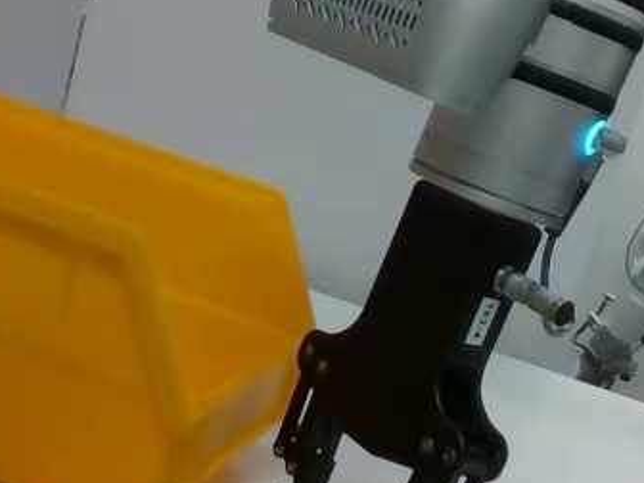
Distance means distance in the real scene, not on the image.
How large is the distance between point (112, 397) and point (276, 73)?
469 millimetres

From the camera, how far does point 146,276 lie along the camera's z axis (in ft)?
1.32

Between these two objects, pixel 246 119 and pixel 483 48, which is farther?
pixel 246 119

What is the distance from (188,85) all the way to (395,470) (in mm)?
390

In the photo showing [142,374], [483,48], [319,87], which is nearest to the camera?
[483,48]

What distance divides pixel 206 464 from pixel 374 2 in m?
0.19

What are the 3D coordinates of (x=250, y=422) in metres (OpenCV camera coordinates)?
(-0.030, 0.075, 0.485)

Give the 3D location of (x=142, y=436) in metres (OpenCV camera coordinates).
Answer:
(-0.064, 0.070, 0.418)

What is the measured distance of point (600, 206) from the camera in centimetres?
84.0

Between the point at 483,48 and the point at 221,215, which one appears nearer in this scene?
the point at 483,48

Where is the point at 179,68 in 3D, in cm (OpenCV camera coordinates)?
(-10.6, -12.9, 85.9)

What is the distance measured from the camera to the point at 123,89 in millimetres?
869

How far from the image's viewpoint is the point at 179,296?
536 mm

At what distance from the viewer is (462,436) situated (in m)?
0.39

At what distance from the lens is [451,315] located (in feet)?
1.28

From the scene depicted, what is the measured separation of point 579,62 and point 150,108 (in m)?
0.54

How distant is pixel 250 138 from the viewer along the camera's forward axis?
2.831 ft

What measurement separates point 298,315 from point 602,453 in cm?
24.2

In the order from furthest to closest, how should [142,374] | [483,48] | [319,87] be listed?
1. [319,87]
2. [142,374]
3. [483,48]

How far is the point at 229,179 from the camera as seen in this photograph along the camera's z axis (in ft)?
1.73

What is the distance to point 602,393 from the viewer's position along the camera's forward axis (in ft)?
2.58

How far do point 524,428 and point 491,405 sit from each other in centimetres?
3.0
